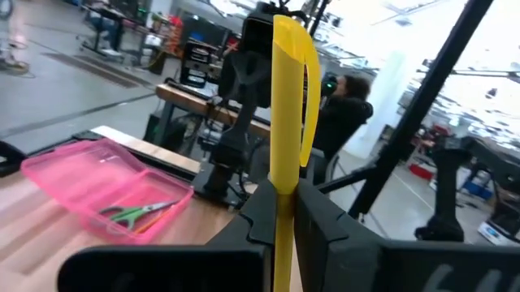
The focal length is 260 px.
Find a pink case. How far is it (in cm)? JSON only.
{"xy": [89, 173], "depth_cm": 54.5}
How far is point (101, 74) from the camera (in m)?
4.334
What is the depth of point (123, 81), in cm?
443.4
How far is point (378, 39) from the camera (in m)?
4.735
